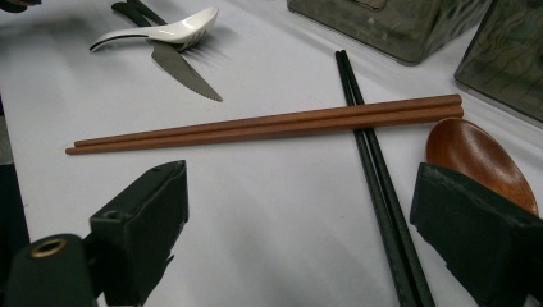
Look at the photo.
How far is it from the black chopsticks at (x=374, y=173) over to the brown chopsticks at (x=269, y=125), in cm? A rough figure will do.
7 cm or so.

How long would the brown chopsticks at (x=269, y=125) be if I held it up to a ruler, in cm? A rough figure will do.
Roughly 25 cm.

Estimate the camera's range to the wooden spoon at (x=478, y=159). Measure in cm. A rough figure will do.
The wooden spoon at (x=478, y=159) sits about 13 cm away.

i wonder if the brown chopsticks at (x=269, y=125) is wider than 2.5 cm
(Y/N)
N

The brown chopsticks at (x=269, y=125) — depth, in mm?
Roughly 176 mm from the viewpoint.

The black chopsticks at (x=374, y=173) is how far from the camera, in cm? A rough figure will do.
About 15 cm.

